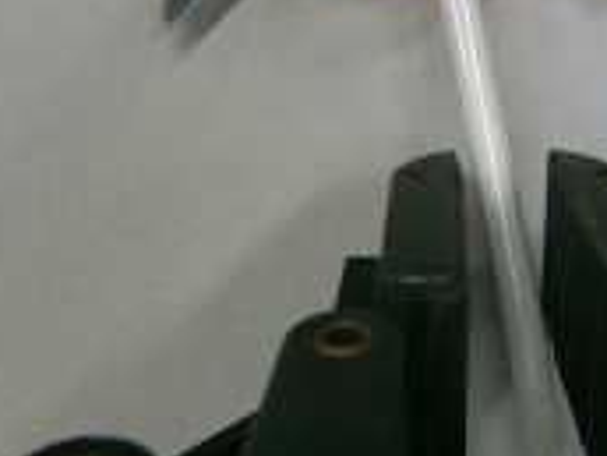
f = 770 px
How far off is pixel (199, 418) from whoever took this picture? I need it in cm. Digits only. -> 10.9
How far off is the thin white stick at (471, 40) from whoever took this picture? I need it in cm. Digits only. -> 10.0
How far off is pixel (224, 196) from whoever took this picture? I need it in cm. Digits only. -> 11.7
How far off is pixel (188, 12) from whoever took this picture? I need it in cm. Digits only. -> 12.2
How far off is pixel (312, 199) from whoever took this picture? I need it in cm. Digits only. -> 11.5
